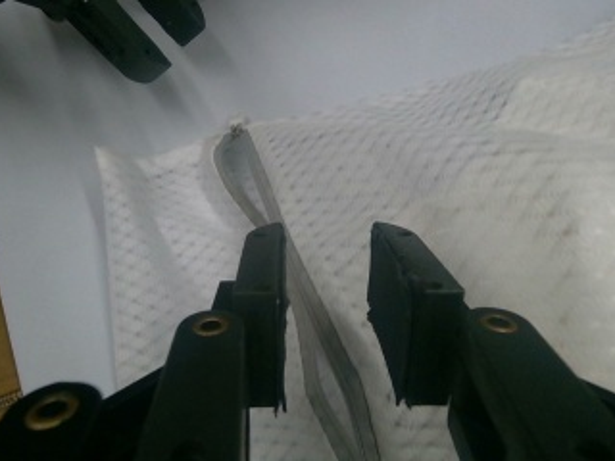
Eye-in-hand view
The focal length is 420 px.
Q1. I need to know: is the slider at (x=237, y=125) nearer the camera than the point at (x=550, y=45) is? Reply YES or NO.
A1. YES

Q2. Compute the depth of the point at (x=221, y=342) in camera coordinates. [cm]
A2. 6.4 centimeters

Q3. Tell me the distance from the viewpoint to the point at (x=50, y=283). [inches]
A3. 7.5 inches

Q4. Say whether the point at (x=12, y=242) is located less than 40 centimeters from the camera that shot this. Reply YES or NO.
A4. YES

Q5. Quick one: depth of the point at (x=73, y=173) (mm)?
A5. 215 millimeters

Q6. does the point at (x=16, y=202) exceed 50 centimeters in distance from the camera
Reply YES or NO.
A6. NO

